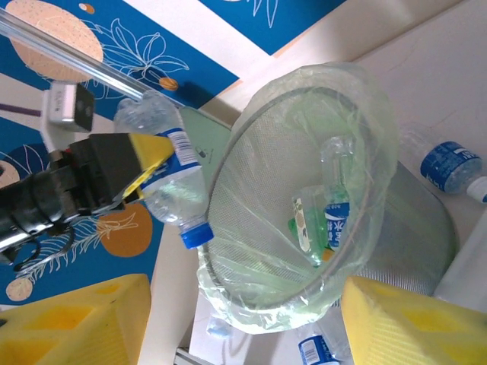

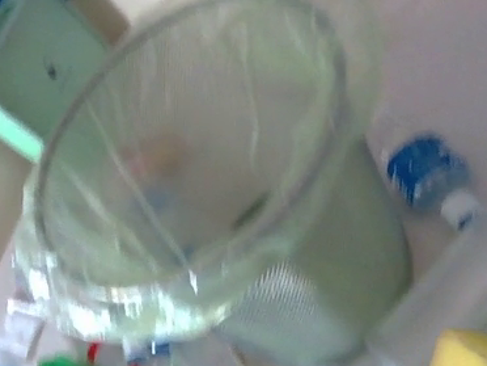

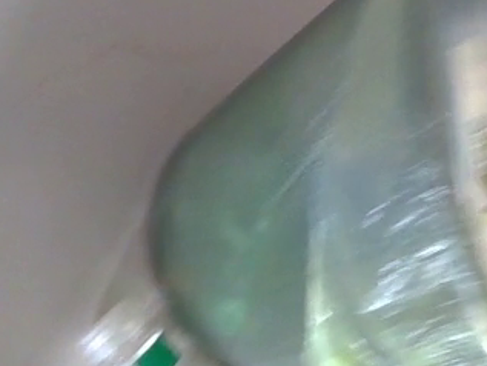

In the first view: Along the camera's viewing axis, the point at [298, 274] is 458mm out.
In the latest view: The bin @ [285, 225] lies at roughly 279mm from the camera.
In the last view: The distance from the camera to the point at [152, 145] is 429mm.
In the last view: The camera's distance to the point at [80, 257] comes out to 388mm.
